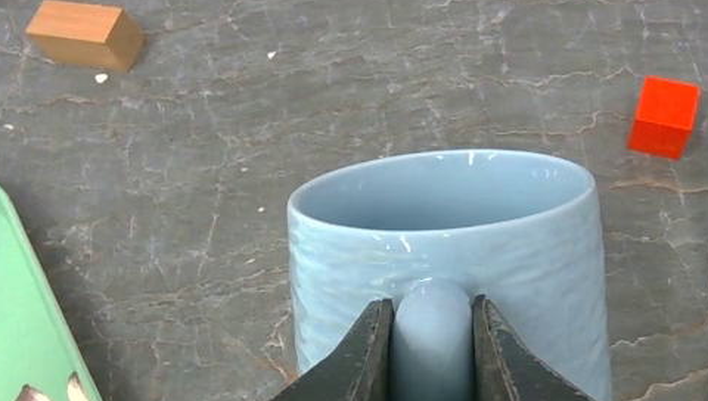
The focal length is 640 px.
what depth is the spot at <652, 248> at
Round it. Estimated at 11 inches.
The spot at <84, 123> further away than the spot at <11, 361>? yes
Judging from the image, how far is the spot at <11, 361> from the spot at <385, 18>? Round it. The distance is about 10 inches.
